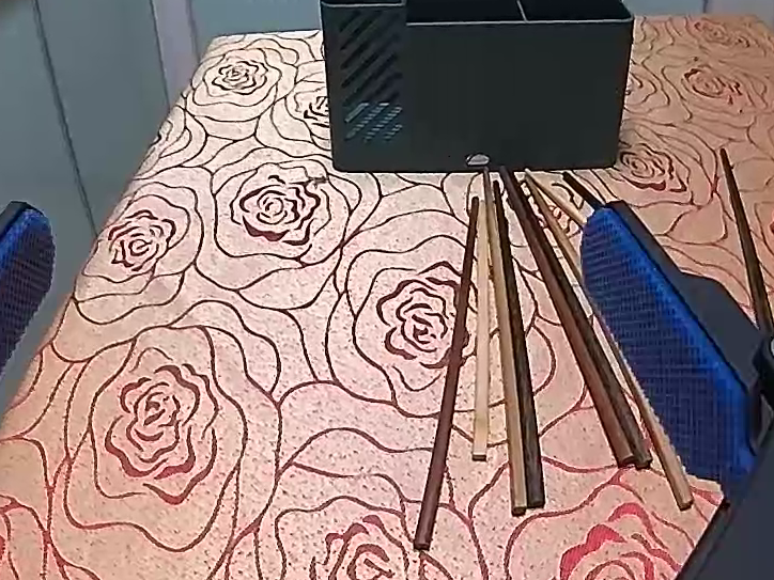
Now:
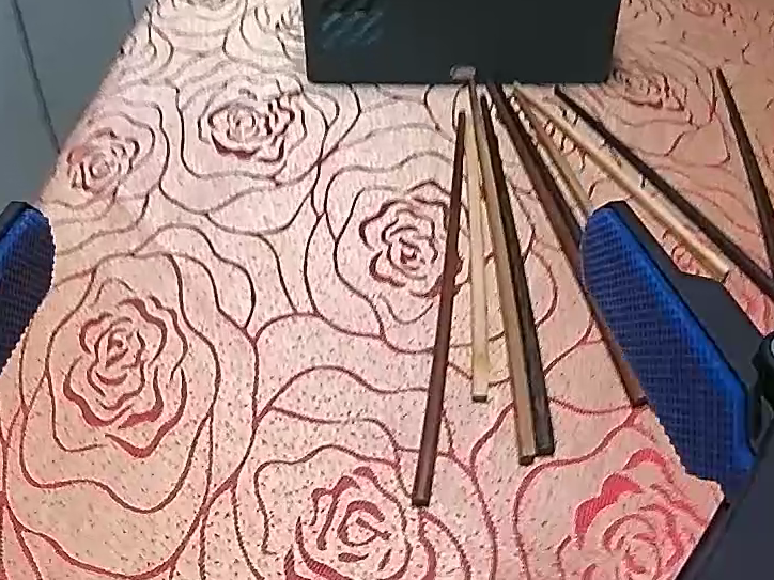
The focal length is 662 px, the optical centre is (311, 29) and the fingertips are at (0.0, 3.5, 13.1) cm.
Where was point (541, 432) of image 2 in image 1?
[533, 487]
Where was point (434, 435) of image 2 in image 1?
[436, 489]
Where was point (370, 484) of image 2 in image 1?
[377, 530]
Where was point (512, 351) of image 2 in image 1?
[510, 416]
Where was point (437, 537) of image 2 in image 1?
[436, 577]
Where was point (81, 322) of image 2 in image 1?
[122, 385]
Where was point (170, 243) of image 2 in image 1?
[204, 316]
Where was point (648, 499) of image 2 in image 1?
[628, 547]
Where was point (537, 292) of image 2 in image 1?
[536, 363]
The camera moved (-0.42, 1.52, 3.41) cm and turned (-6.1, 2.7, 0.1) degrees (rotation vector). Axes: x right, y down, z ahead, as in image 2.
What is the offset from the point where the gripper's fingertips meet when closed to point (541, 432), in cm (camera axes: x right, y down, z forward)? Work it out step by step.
In image 1: (533, 487)
Lens distortion: too large to triangulate
Estimated depth ≈ 19.9 cm
Right of the camera ≈ 8.4 cm
Down from the camera ≈ 14.8 cm
Offset = (right, down, depth) - fingertips = (8.4, 14.8, 19.9) - (0.0, 3.5, 13.1) = (8.4, 11.3, 6.8) cm
Would the fingertips close on that exact spot? no
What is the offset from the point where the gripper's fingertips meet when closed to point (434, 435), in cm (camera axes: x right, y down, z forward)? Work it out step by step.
In image 1: (436, 489)
Lens distortion: too large to triangulate
Estimated depth ≈ 20.7 cm
Right of the camera ≈ 4.5 cm
Down from the camera ≈ 15.0 cm
Offset = (right, down, depth) - fingertips = (4.5, 15.0, 20.7) - (0.0, 3.5, 13.1) = (4.5, 11.5, 7.6) cm
Would the fingertips close on that exact spot? no
